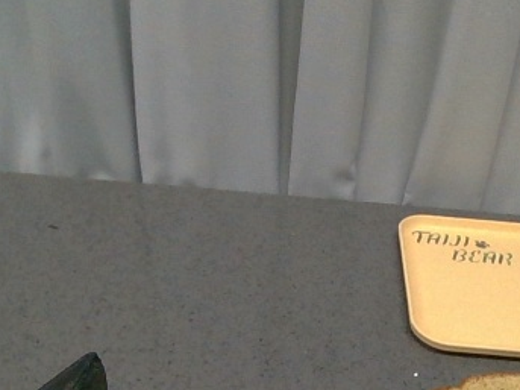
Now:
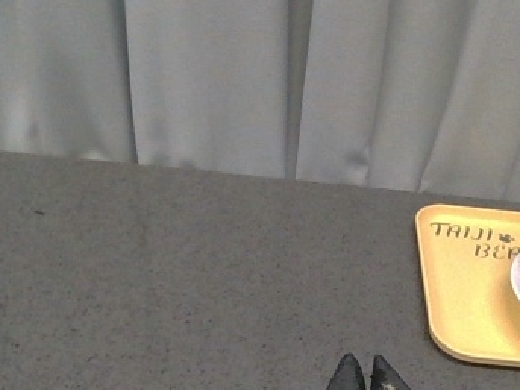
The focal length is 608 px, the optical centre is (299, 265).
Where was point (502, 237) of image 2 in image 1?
[478, 243]
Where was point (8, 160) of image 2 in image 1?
[22, 180]
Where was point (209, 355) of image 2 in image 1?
[211, 348]
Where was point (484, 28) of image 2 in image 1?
[455, 54]
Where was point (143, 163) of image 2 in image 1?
[147, 181]
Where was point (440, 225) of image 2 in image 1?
[421, 233]
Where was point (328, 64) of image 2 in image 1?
[316, 88]
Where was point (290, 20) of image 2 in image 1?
[281, 50]
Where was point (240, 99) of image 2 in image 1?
[236, 121]
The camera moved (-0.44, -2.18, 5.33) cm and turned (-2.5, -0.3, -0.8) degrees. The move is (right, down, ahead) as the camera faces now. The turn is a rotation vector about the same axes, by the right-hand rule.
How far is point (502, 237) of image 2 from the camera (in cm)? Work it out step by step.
In image 1: (478, 243)
Lens distortion: small
Corrected for the turn = (478, 243) rotated by (2.5, 0.3, 0.8) degrees = (482, 219)
Shift in x = 482 - 502 = -20 px
Pixels from centre = 482 - 299 = 183 px
Depth = (focal length * move right - pixels from centre * move ahead) / shift = (608 * (-0.44) - 183 * 5.33) / (-20) = (-267.52 - 975.39) / (-20) = -1242.91 / (-20) = 62.1 cm
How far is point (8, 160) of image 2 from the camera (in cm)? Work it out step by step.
In image 1: (22, 180)
Lens distortion: small
Corrected for the turn = (22, 180) rotated by (2.5, 0.3, 0.8) degrees = (25, 149)
Shift in x = 25 - 8 = 17 px
Pixels from centre = 25 - 299 = -274 px
Depth = (focal length * move right - pixels from centre * move ahead) / shift = (608 * (-0.44) - (-274) * 5.33) / 17 = (-267.52 - (-1460.42)) / 17 = 1192.9 / 17 = 70.2 cm
